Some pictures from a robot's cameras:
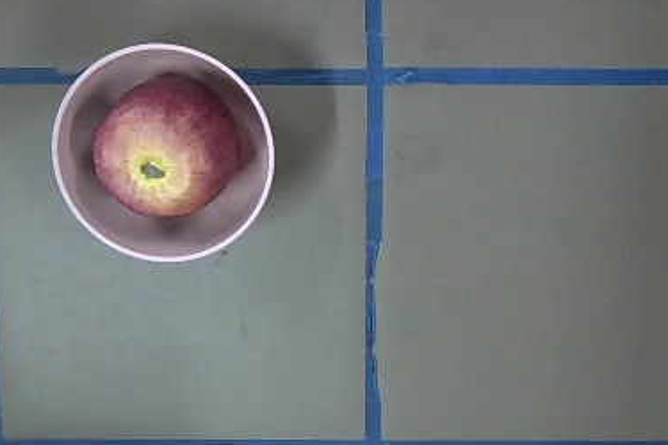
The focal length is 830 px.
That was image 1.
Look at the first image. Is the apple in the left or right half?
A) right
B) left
B)

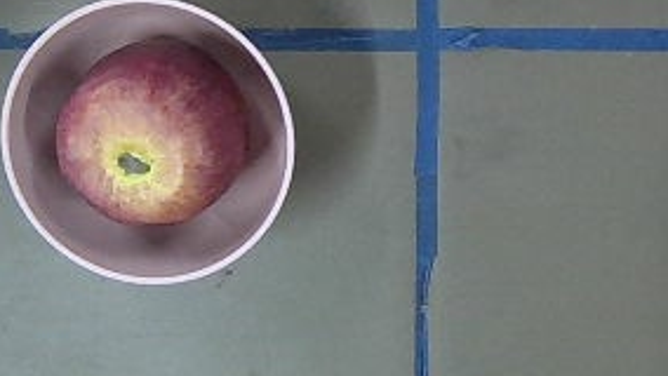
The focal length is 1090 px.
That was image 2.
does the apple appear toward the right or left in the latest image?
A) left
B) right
A)

